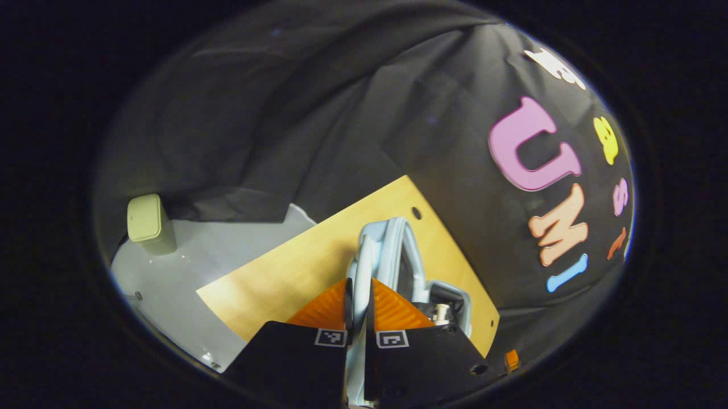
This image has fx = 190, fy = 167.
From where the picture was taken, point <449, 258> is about 23.6 in away.
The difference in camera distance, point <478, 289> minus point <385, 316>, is 21.6 in.
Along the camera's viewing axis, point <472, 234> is 25.1 in out.
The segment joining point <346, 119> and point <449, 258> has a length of 28.4 in.
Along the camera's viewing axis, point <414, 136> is 23.5 in out.
